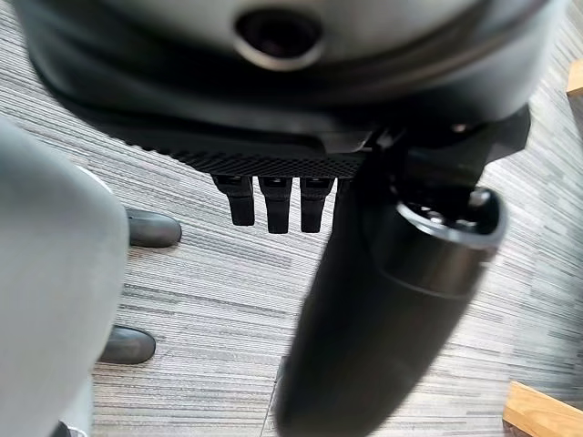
Between the spot at column 563, row 194 and the spot at column 393, row 341, the one that lies farther from the camera is the spot at column 563, row 194.
The depth of the spot at column 208, row 399 is 57.0 centimetres.
Between the spot at column 555, row 152 and the spot at column 371, row 407, the one that comes first in depth is the spot at column 371, row 407.
Weighing the spot at column 383, row 381 against the spot at column 245, row 360 for camera distance, the nearer is the spot at column 383, row 381.
The segment joining the spot at column 208, row 399 and the spot at column 383, row 381 has a length of 63.3 centimetres.
